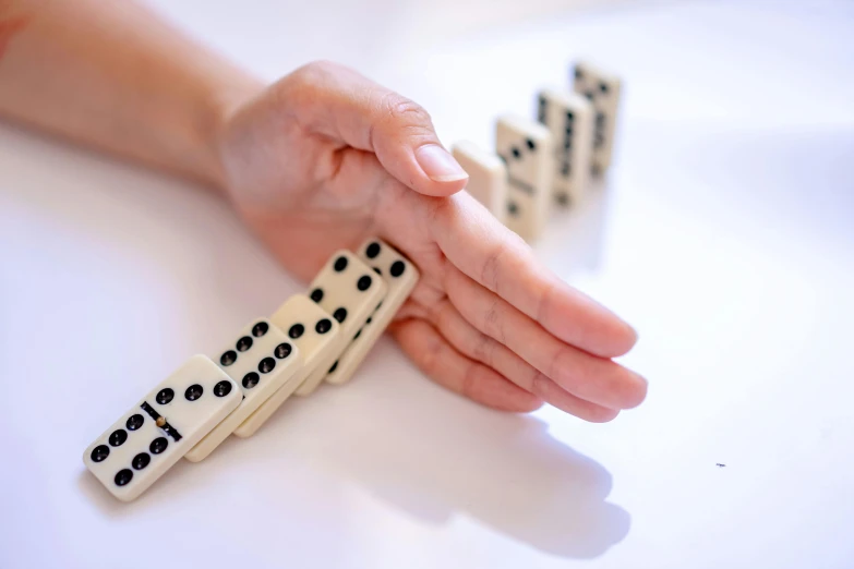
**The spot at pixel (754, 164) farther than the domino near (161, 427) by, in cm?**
10.2 cm.

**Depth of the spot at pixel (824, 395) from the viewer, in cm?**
33.7 cm.

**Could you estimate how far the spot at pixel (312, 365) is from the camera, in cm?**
33.1 cm.

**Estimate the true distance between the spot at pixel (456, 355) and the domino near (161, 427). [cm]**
8.6 cm.

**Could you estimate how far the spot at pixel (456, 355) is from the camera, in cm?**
34.3 cm.

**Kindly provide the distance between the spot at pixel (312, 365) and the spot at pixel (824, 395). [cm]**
14.5 cm.

